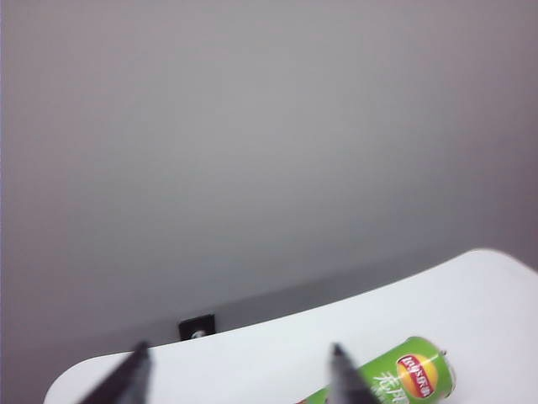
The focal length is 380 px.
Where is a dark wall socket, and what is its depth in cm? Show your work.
Pixel: (197, 326)
Opposite edges: (178, 331), (215, 323)
Span in pixels = sqrt((215 - 178)^2 + (331 - 323)^2) = 38 px
Physical span ≈ 9.0 cm
Distance from the camera = focal length * physical span / span in pixels = 380 * 9.0 / 38 = 90.0 cm
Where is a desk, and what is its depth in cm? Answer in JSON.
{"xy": [471, 295], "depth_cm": 58.3}
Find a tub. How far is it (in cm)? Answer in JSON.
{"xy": [412, 380], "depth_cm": 37.4}
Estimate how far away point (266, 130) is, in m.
0.780
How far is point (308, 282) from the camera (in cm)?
101.1
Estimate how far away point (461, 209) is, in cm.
108.9
